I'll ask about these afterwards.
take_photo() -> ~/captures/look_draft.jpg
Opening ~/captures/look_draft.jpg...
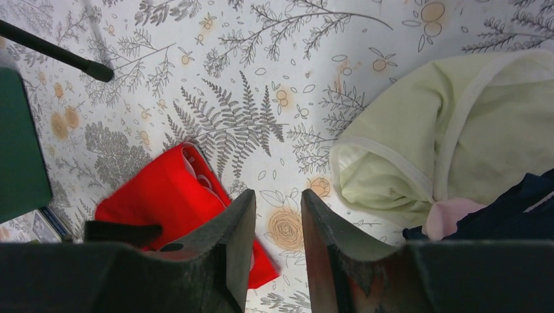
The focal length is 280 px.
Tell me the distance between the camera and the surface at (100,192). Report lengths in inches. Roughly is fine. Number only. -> 16
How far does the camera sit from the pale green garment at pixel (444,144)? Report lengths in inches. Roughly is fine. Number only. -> 7
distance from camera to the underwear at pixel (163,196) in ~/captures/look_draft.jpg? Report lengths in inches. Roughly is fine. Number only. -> 12
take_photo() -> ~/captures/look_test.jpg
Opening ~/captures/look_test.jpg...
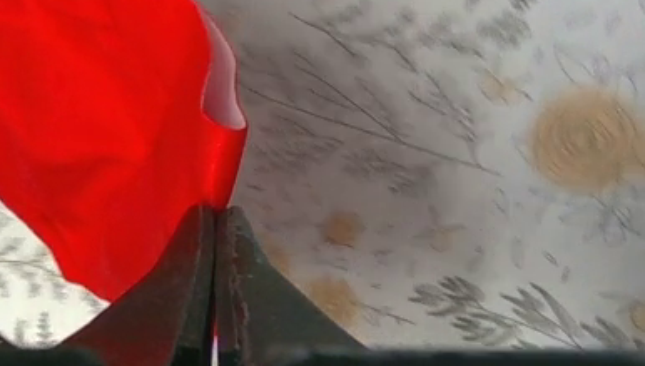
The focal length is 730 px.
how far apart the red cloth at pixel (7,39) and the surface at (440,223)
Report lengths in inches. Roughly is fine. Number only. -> 8
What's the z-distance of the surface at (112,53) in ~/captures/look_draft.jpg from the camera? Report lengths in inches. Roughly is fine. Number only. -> 12
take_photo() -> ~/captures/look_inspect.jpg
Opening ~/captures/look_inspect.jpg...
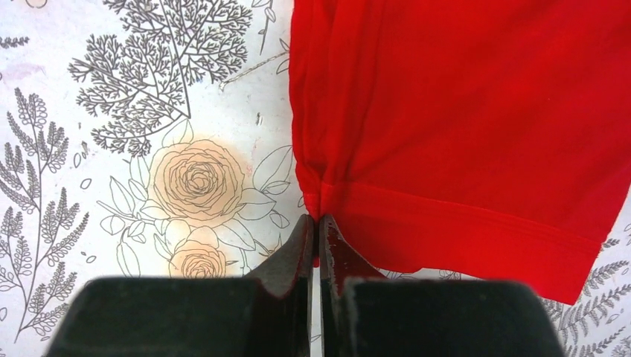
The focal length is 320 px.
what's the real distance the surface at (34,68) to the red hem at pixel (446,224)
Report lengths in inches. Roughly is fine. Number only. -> 7
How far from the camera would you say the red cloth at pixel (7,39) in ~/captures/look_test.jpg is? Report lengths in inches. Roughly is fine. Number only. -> 10
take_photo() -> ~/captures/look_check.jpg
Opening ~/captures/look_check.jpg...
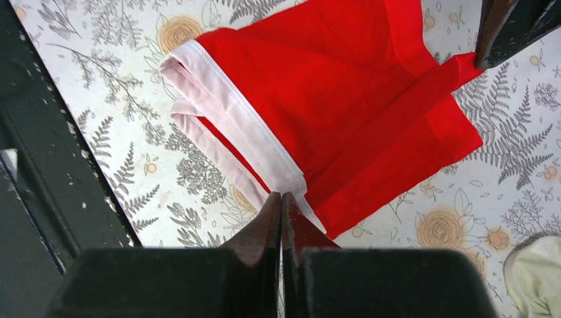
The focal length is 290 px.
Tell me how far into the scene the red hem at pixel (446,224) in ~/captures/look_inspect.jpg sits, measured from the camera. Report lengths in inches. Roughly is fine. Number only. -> 6
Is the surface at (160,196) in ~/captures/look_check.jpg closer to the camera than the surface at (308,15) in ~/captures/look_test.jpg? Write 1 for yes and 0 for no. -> 1
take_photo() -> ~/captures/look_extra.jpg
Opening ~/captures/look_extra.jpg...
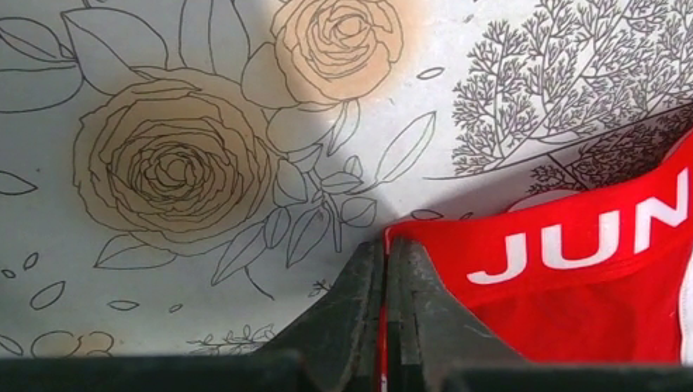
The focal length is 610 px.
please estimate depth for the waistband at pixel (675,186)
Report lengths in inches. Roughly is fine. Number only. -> 6
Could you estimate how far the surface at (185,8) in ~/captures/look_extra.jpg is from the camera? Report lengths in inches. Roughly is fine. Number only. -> 4
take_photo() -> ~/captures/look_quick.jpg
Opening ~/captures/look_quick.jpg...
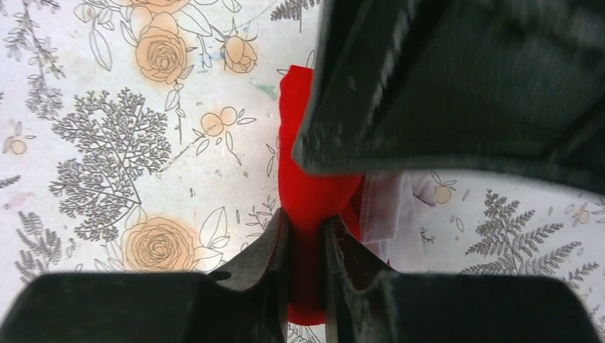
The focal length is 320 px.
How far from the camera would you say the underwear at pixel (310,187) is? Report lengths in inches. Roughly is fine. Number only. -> 5
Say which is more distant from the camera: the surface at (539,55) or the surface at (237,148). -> surface at (237,148)
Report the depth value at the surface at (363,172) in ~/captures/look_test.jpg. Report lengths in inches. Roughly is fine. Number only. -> 15
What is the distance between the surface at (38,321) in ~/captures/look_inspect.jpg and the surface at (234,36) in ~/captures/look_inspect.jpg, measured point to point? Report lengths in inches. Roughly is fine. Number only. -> 6
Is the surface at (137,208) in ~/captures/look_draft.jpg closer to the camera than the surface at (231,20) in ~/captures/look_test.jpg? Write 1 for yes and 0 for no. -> 1
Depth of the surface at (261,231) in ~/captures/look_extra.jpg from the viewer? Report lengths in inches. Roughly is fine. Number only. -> 5
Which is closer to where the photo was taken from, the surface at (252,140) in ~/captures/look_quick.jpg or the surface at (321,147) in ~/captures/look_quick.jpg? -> surface at (321,147) in ~/captures/look_quick.jpg
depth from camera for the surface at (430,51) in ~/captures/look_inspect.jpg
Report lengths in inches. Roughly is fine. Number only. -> 6
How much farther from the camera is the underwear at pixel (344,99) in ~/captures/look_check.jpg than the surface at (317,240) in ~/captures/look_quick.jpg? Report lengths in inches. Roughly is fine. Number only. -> 5
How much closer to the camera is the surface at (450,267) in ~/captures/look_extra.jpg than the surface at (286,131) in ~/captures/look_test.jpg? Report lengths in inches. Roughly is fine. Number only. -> 9
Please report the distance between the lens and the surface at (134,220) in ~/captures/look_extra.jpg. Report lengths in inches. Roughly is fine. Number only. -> 5
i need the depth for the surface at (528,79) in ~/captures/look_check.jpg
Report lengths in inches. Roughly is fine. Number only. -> 11
